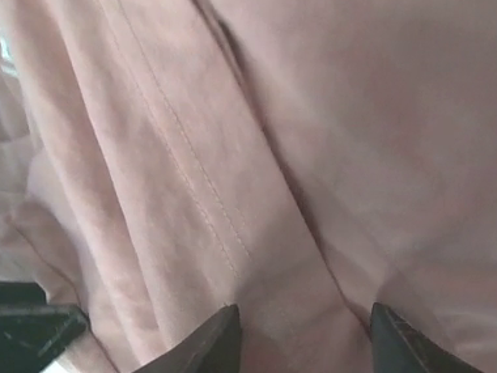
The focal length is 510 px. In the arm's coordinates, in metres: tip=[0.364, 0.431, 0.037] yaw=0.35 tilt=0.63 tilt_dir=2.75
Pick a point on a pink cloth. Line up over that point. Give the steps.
Pink cloth: at (478, 107)
Going straight down, the gripper lands at: (306, 316)
Offset right in the image ≈ 0.037 m
Offset up in the image ≈ 0.060 m
Image right, in the arm's axes = (cos(yaw), sin(yaw)) = (cos(0.35), sin(0.35)) = (0.939, 0.343)
Image up, in the arm's axes = (-sin(yaw), cos(yaw)) = (-0.343, 0.939)
Move = offset right × image right + offset up × image up = 0.037 × (0.939, 0.343) + 0.060 × (-0.343, 0.939) = (0.014, 0.069) m
Target = tip + move = (0.364, 0.431) + (0.014, 0.069) = (0.378, 0.500) m
Length of the move = √(0.014² + 0.069²) = 0.070 m
Lined up to begin with (within 0.02 m)? 0.070 ≥ 0.02, so no
